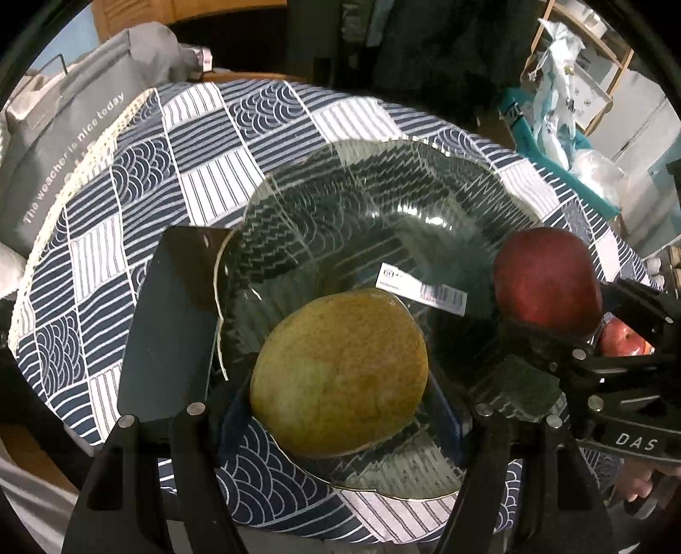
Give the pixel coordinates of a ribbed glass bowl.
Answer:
(383, 179)

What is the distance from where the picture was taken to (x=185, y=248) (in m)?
0.177

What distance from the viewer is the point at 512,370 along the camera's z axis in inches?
6.61

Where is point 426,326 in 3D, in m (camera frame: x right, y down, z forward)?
(0.064, 0.029, 0.183)

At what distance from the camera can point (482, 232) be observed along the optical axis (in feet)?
0.683

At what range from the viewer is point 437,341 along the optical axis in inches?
7.06

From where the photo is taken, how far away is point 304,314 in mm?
93

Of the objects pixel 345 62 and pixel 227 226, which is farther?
pixel 345 62

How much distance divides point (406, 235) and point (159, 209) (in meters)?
0.223

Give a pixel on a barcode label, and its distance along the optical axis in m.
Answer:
(422, 290), 0.192 m

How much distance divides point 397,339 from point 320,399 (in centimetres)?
3.3

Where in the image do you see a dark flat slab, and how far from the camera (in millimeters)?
[170,320], 154 millimeters

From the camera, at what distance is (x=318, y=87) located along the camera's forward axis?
0.742 ft

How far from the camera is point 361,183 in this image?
20.9cm

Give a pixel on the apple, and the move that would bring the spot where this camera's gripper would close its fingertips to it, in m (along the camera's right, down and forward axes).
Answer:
[547, 281], offset (0.096, -0.037, -0.038)

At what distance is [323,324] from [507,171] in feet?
0.899

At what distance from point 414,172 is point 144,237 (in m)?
0.247

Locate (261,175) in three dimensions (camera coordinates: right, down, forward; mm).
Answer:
(-71, -102, 216)

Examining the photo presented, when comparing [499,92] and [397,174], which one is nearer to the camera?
[397,174]

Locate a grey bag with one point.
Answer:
(64,141)

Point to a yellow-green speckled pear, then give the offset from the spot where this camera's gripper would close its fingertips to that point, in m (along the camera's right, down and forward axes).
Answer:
(341, 375), offset (0.001, -0.008, -0.055)

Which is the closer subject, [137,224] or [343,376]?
[343,376]

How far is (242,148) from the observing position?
21.9 cm
